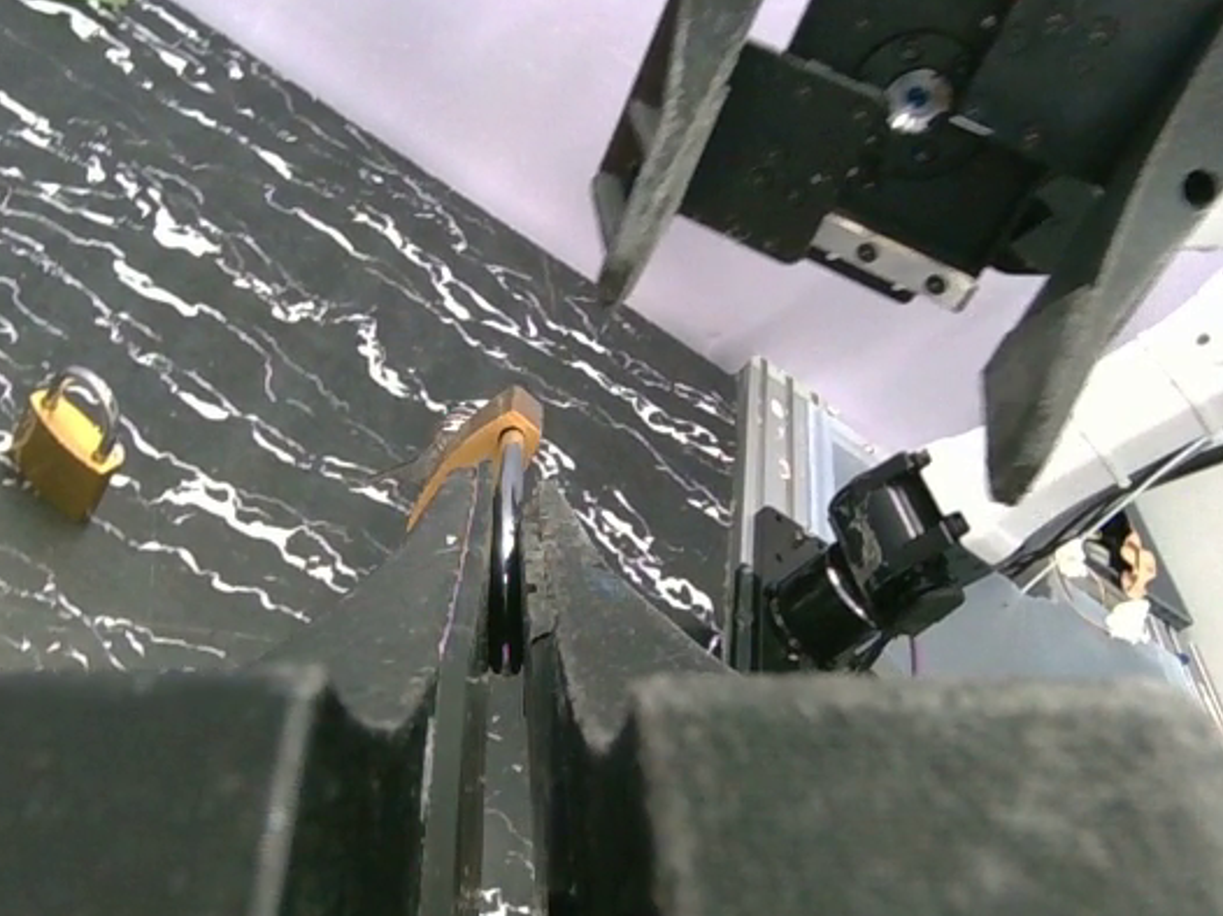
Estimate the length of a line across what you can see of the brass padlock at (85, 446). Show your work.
Real size ~ 4.4 cm
Opposite edges: (28, 412), (117, 466)
Size in pixels = sqrt((117 - 28)**2 + (466 - 412)**2) = 104 px
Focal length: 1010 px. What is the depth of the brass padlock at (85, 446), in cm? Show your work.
Distance from the camera = focal length * real size / size in pixels = 1010 * 4.4 / 104 = 42.7 cm
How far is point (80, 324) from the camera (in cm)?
51.9
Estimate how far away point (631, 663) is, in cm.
8.0
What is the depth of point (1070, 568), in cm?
96.0
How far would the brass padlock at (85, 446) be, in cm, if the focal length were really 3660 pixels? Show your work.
Distance from the camera = focal length * real size / size in pixels = 3660 * 4.4 / 104 = 154.8 cm
